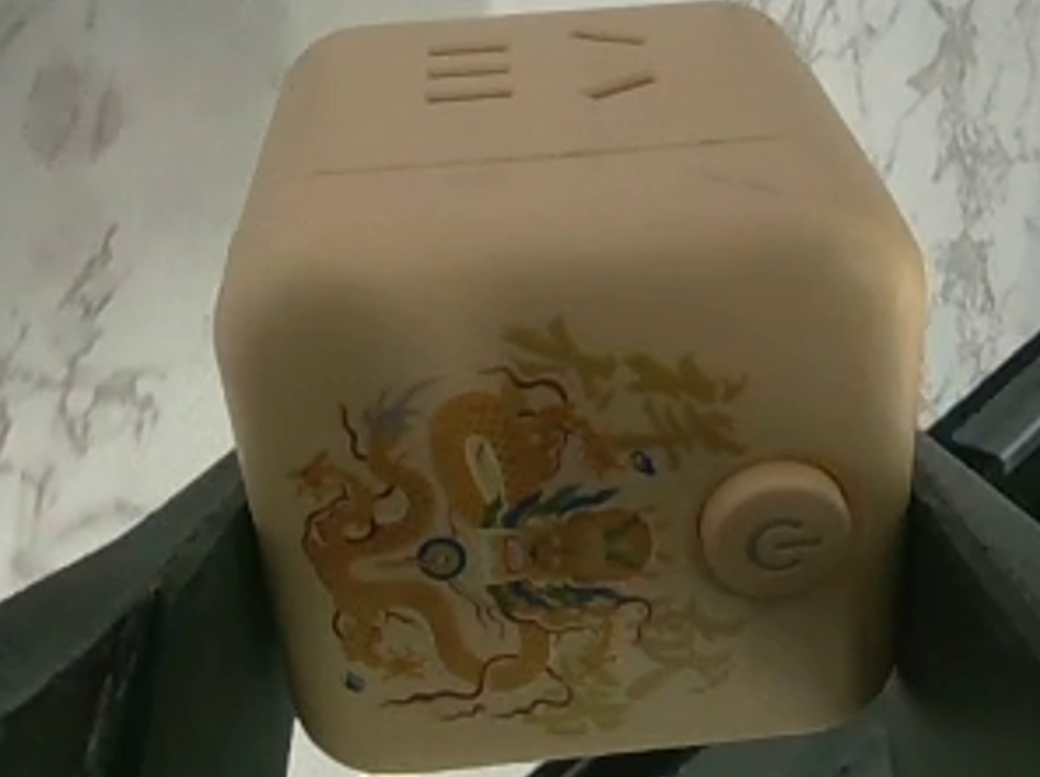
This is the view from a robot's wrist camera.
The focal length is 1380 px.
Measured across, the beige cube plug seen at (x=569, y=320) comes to 5 centimeters.
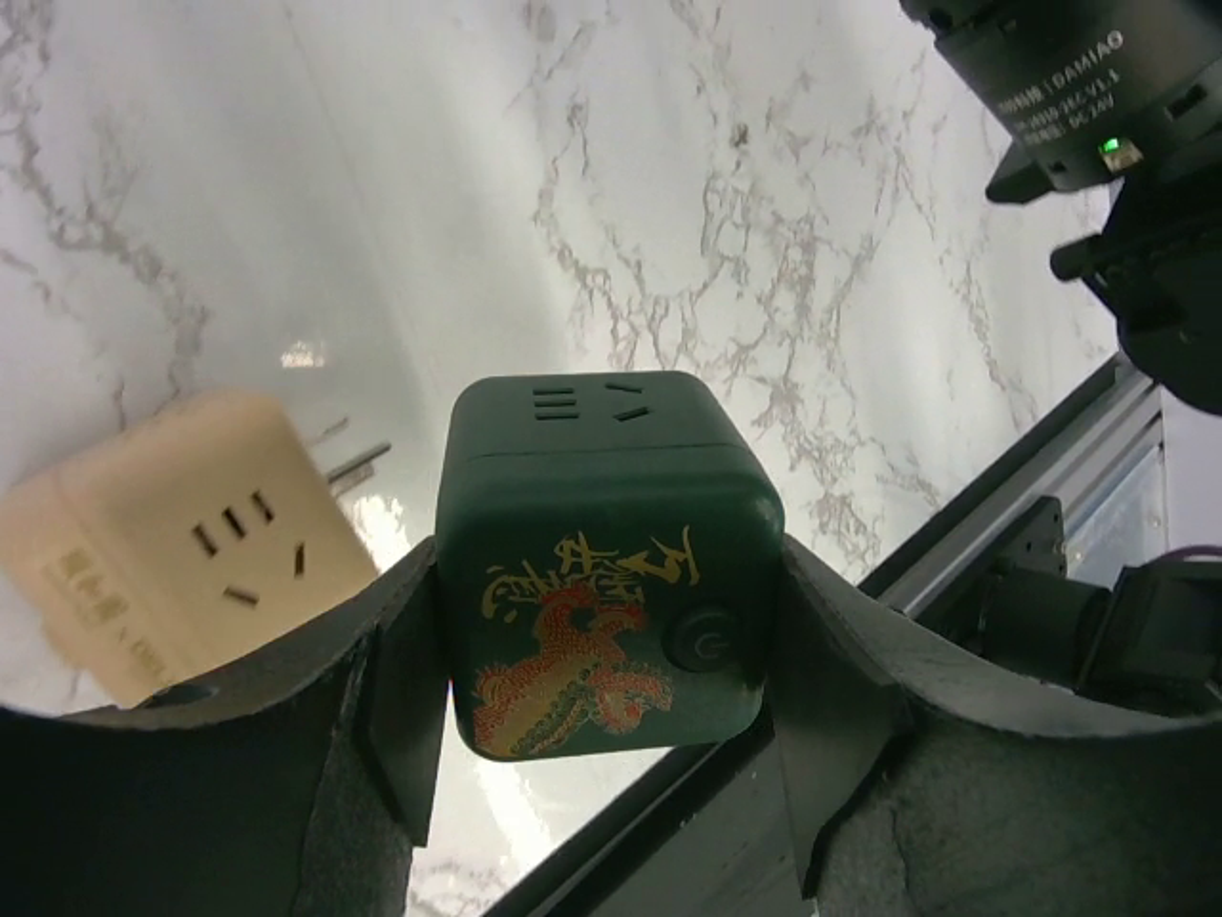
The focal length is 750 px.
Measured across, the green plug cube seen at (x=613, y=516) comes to 5 centimeters.
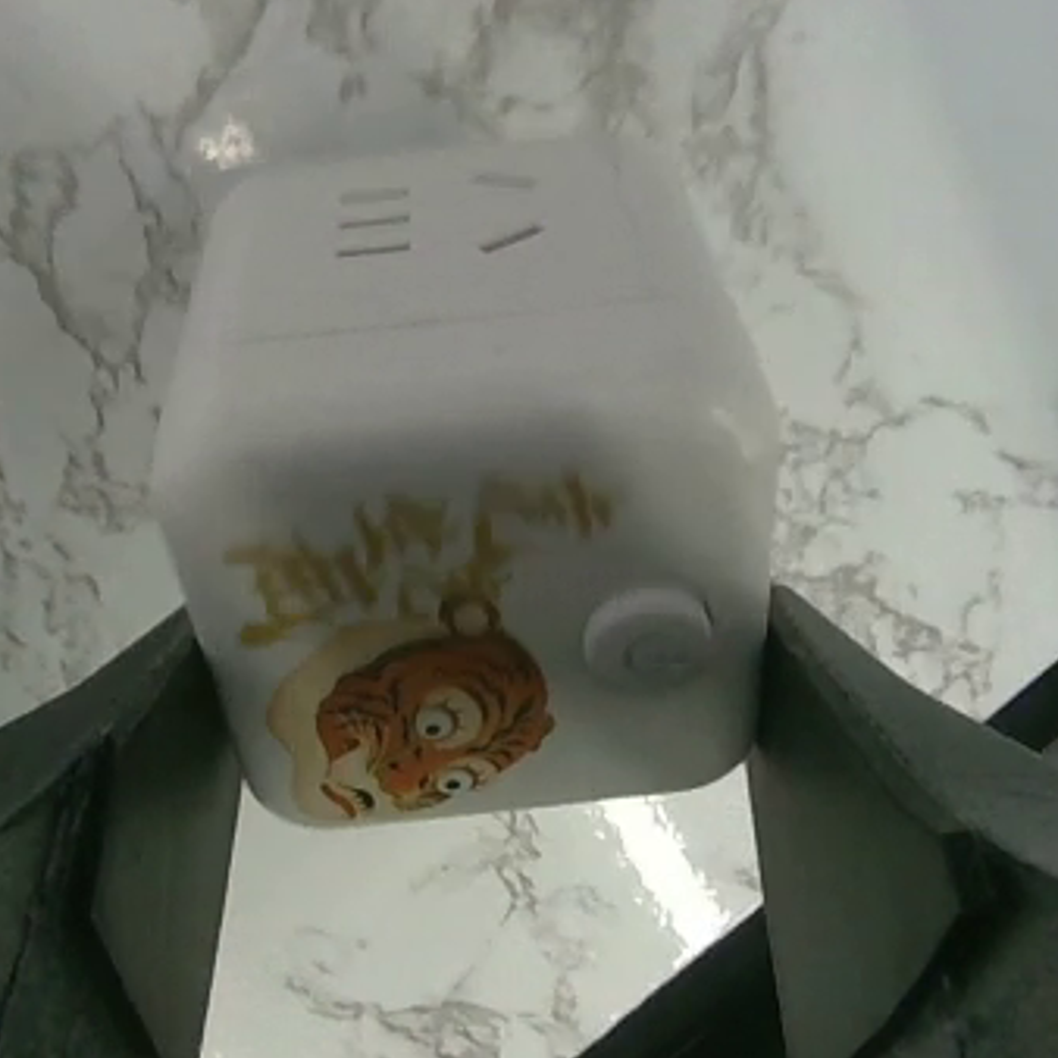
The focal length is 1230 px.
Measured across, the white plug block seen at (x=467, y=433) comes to 5 centimeters.
